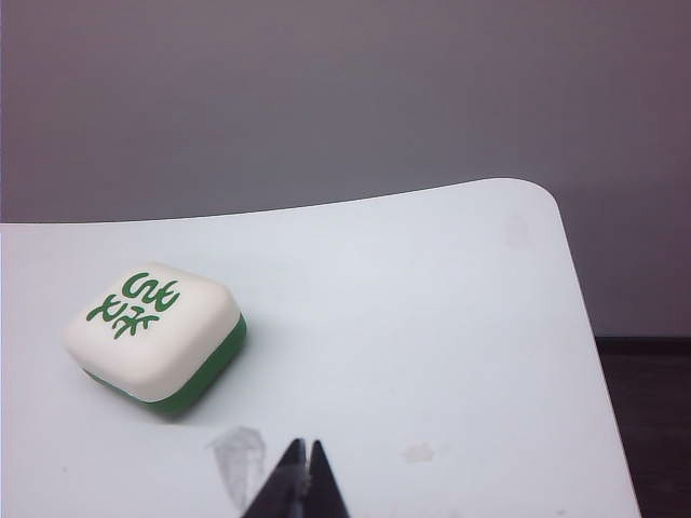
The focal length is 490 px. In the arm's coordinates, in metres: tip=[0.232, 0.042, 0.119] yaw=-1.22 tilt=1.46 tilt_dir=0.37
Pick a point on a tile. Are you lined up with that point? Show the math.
Tile: at (154, 334)
Where the gripper would land if lowered straight down: below the image
Error right in the image ≈ -0.140 m
Error up in the image ≈ 0.156 m
Image right, in the arm's axes = (cos(yaw), sin(yaw)) = (cos(-1.22), sin(-1.22)) = (0.344, -0.939)
Image up, in the arm's axes = (-sin(yaw), cos(yaw)) = (0.939, 0.344)
Move = error right · image right + error up · image up = -0.140 · (0.344, -0.939) + 0.156 · (0.939, 0.344) = (0.098, 0.185) m
Goal = tip + move = (0.232, 0.042) + (0.098, 0.185) = (0.330, 0.227) m
Distance to move = √(0.098² + 0.185²) = 0.209 m
Lined up (within 0.02 m)? 0.209 ≥ 0.02, so no
